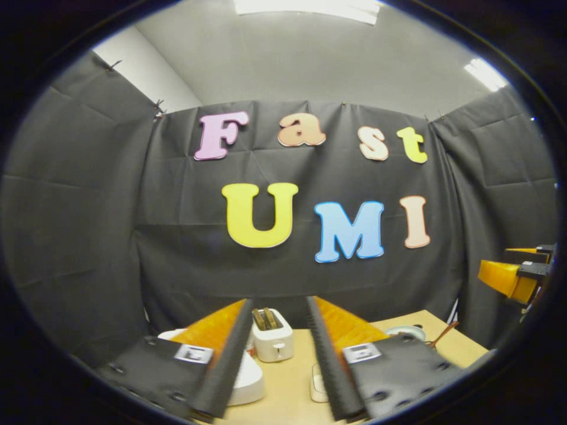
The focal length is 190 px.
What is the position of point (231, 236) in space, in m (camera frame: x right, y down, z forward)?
(-0.247, 0.130, 0.871)

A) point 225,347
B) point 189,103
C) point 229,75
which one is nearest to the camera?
point 225,347

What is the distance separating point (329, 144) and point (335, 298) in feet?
3.06

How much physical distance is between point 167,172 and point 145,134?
395mm

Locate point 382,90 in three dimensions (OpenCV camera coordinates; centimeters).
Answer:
(136.2, -189.6, 177.7)

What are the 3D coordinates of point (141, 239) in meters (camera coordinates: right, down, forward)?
(-0.799, 0.174, 0.833)

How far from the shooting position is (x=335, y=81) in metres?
1.87

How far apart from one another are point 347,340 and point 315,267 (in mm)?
826

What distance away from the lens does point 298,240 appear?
88.3cm

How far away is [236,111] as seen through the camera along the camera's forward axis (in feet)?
3.31

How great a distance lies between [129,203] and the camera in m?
0.78

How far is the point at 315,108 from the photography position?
1.00 metres

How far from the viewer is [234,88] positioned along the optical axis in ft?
7.17

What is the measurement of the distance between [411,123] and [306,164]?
0.95 metres

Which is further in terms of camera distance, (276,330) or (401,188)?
(401,188)

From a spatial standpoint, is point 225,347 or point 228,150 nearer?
point 225,347

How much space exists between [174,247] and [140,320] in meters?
0.57

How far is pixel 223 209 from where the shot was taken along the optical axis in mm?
893

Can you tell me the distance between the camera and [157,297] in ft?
2.62

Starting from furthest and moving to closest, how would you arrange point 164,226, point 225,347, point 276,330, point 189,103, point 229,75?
1. point 189,103
2. point 229,75
3. point 164,226
4. point 276,330
5. point 225,347

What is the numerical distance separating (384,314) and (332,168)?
3.200ft

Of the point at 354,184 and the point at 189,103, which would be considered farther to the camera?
the point at 189,103

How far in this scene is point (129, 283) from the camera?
68.3cm
